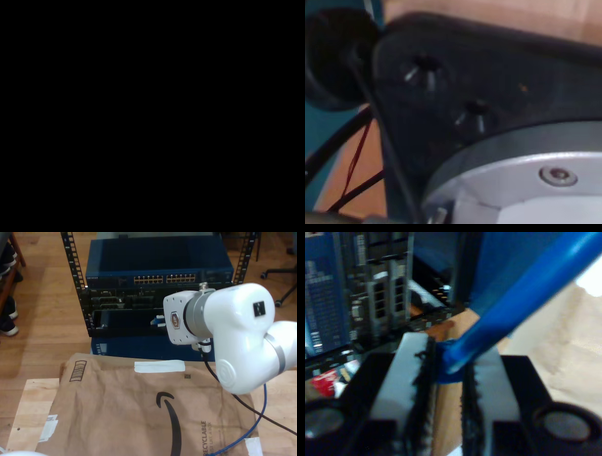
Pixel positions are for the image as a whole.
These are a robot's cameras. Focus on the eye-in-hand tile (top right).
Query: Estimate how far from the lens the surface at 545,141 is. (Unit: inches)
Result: About 5.3 in
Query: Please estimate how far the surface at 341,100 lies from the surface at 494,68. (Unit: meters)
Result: About 0.040 m
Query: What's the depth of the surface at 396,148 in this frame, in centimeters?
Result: About 14.1 cm
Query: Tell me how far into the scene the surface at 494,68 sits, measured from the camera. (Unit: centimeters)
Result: About 13.1 cm
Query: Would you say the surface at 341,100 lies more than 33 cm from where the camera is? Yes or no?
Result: No
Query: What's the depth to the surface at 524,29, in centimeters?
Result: About 12.7 cm
